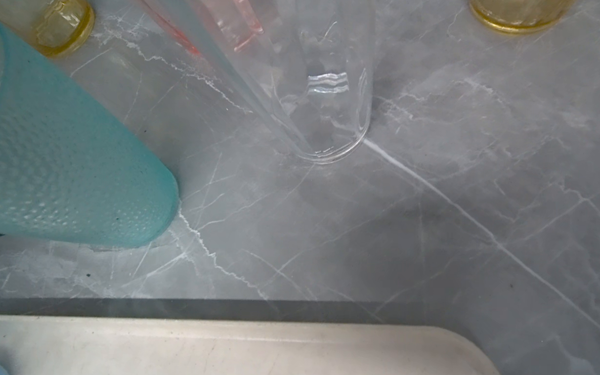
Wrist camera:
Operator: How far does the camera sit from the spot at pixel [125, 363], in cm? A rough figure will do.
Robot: 20 cm
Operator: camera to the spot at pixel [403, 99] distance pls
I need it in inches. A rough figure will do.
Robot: 8 in
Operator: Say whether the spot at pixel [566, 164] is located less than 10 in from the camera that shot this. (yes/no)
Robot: yes
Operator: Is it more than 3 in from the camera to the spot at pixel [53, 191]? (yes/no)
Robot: yes
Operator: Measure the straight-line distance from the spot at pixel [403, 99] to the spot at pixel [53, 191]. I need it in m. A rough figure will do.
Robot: 0.19 m
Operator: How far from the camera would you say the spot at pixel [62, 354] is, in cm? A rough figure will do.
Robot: 21 cm
